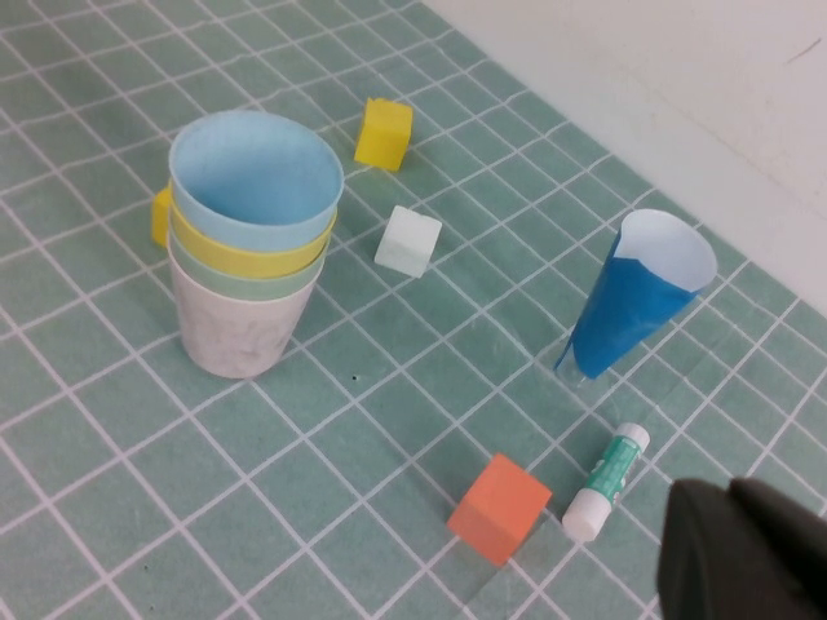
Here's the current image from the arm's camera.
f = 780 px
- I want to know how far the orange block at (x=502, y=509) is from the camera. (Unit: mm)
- 391 millimetres.
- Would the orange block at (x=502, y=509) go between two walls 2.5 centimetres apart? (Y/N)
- N.
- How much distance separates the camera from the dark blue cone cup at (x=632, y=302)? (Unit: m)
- 0.417 metres.
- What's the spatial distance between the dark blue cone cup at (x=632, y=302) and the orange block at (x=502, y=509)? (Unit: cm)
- 13.0 centimetres.
